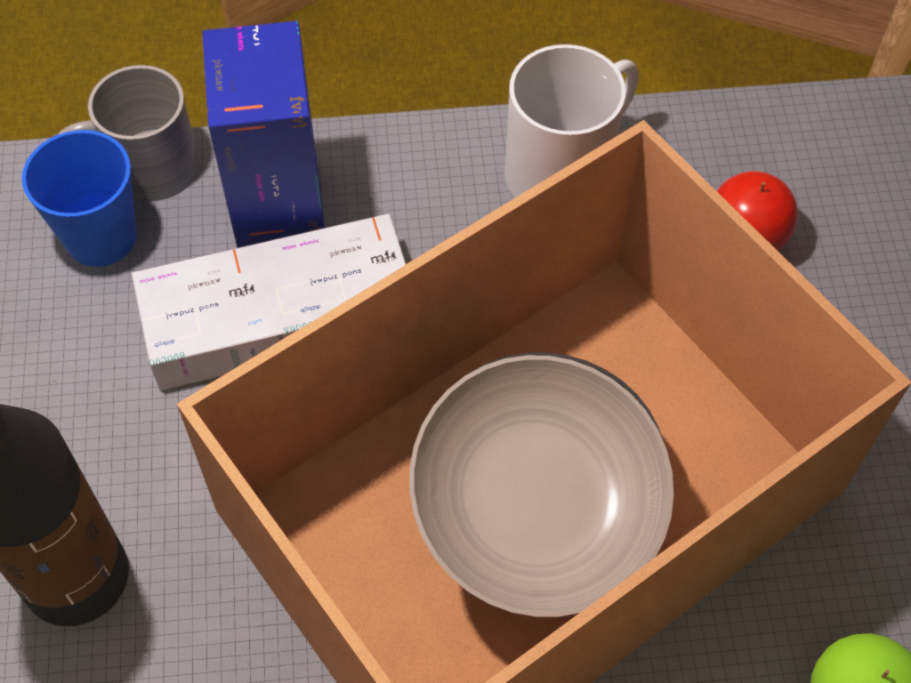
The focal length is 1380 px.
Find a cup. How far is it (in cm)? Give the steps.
Location: (83, 186)
Edge pixels: (50, 138), (131, 248)
Apparent size = √((131 − 50)² + (248 − 138)²) = 137 px
Physical size ≈ 10.6 cm
Distance from the camera = focal length × physical size / apparent size = 1380 × 10.6 / 137 = 106.8 cm
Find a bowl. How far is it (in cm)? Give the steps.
Location: (540, 485)
Edge pixels: (435, 558), (642, 406)
Apparent size = √((642 − 435)² + (558 − 406)²) = 257 px
Physical size ≈ 17.5 cm
Distance from the camera = focal length × physical size / apparent size = 1380 × 17.5 / 257 = 94.0 cm
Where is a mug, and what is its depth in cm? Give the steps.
Location: (141, 113)
Edge pixels: (95, 87), (196, 173)
Apparent size = √((196 − 95)² + (173 − 87)²) = 133 px
Physical size ≈ 10.5 cm
Distance from the camera = focal length × physical size / apparent size = 1380 × 10.5 / 133 = 108.9 cm
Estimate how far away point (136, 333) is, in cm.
107.9
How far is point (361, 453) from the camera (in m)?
1.025
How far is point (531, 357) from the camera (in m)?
0.937
